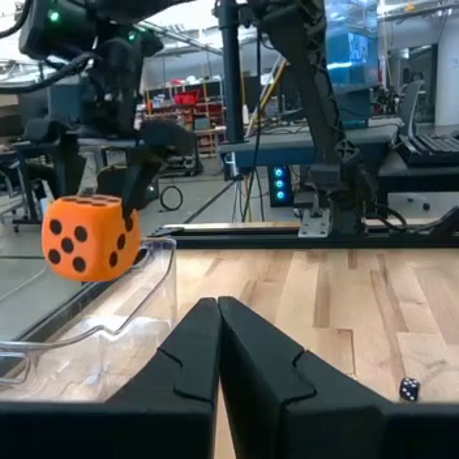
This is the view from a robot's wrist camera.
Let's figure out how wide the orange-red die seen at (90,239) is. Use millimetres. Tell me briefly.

The physical width of the orange-red die seen at (90,239) comes out to 104 millimetres.

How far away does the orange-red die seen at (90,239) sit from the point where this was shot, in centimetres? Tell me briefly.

In camera coordinates, the orange-red die seen at (90,239) has a depth of 42.2 centimetres.

